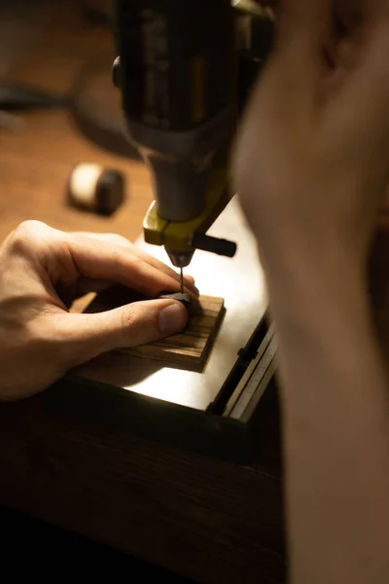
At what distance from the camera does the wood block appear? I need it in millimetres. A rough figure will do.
600

